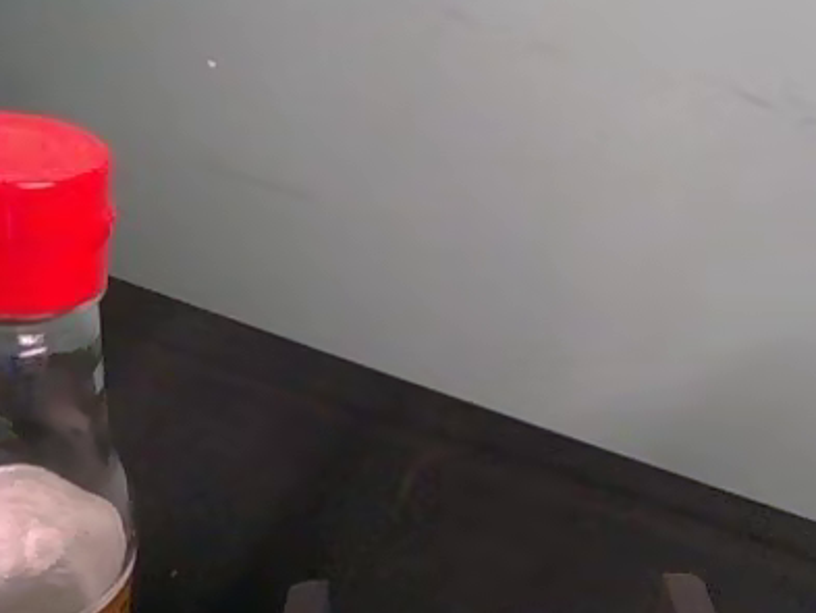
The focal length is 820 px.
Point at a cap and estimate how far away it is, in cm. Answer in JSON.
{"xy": [5, 192], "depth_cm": 11.8}
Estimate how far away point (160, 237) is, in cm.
75.7
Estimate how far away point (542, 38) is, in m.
0.61
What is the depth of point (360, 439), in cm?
35.5
